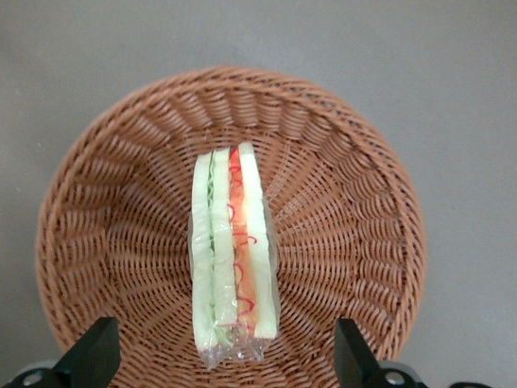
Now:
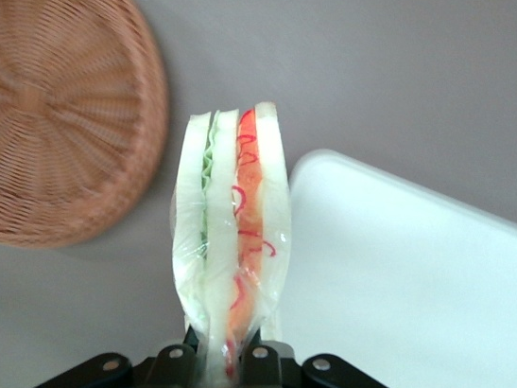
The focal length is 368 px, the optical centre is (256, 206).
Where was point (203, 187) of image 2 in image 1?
moved
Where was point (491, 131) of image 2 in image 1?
out of view
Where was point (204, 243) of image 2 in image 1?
moved
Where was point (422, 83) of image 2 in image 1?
out of view
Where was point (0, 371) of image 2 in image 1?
out of view
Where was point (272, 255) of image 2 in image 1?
moved
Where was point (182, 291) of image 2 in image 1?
moved
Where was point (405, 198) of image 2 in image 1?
out of view
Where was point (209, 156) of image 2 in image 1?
moved
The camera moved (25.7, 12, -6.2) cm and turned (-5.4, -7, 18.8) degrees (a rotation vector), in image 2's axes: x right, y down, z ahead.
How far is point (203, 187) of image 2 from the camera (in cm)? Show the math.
In image 1: it moved, so can't triangulate
Depth: about 15.6 cm
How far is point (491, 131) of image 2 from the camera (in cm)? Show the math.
In image 1: out of view, so can't triangulate
Depth: about 38.6 cm
